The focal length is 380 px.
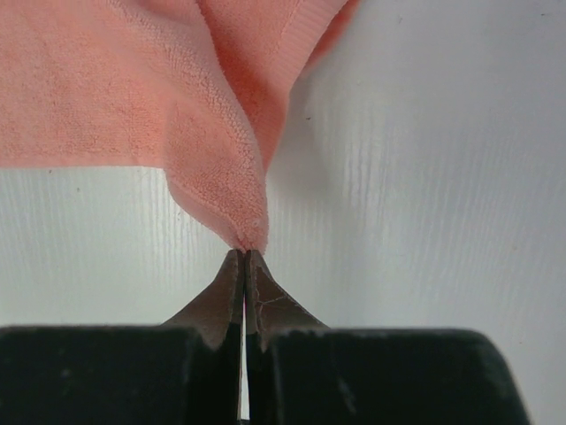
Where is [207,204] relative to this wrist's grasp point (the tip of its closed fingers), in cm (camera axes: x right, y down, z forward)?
(-1.6, -2.0, 0.8)

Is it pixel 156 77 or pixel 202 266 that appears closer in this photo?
pixel 156 77

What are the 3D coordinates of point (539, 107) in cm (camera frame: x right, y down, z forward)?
(12.1, -5.0, 19.2)

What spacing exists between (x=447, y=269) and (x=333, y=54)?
13.1 centimetres

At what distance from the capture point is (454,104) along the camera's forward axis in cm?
19.5

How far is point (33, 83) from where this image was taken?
0.669 feet

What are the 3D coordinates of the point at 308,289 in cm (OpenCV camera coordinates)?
(1.4, 4.6, 23.0)

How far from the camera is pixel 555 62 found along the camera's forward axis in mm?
187

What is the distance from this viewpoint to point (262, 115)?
193mm

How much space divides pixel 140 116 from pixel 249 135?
0.080 metres

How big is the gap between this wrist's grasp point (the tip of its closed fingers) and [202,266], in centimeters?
9.2

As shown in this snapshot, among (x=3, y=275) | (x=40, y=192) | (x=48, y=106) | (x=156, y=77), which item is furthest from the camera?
(x=3, y=275)

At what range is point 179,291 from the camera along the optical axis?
239 mm

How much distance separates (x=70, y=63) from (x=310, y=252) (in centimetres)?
17.0

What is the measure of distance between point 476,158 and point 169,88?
0.156 meters

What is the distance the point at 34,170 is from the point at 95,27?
0.323ft

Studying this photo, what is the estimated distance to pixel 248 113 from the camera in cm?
19.2

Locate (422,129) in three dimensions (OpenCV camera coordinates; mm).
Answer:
(69, -42, 199)

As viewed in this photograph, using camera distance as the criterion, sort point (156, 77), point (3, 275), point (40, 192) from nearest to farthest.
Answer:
point (156, 77) → point (40, 192) → point (3, 275)

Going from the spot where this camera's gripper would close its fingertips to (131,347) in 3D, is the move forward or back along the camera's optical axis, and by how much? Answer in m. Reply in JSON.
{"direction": "back", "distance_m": 0.117}

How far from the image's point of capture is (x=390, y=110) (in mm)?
198

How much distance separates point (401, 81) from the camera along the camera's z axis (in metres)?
0.194

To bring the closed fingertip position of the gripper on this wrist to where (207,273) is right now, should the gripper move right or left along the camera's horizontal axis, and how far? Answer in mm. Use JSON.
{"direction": "left", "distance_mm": 32}

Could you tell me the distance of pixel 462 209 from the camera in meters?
0.209

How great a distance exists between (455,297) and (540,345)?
55 mm

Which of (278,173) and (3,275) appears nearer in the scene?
(278,173)

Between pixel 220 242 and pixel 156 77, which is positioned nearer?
pixel 156 77
